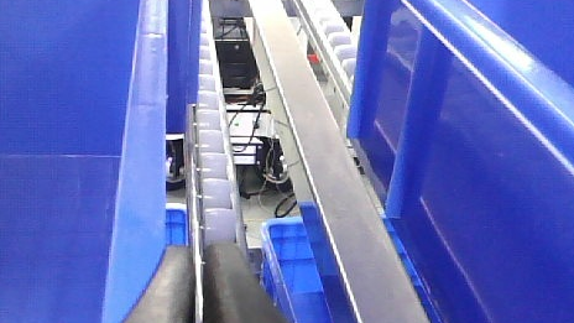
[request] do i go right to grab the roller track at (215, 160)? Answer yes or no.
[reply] Yes.
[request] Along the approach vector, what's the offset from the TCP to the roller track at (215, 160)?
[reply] 36.1 centimeters.
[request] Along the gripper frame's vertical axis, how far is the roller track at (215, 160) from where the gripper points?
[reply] 13.6 centimeters down.
